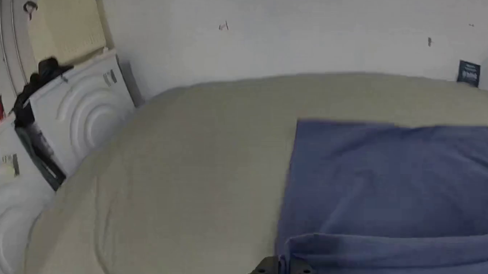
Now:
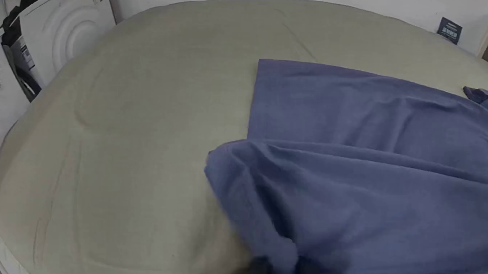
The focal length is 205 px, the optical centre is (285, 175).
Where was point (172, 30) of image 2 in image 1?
[186, 135]
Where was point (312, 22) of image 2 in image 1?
[330, 116]
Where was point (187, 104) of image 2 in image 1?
[205, 273]
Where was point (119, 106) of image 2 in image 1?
[141, 255]
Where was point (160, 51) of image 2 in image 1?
[175, 173]
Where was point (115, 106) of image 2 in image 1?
[137, 253]
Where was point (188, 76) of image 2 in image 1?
[203, 229]
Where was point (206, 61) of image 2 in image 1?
[220, 204]
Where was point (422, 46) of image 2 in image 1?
[448, 114]
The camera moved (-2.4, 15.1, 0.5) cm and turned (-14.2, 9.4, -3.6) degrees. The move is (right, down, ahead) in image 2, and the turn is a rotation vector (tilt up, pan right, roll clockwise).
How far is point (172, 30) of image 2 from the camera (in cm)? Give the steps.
Match in image 1: (186, 135)
Lens distortion: too large to triangulate
Depth ≈ 40.8 cm
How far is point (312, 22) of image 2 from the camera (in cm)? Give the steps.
Match in image 1: (330, 116)
Lens distortion: too large to triangulate
Depth ≈ 45.0 cm
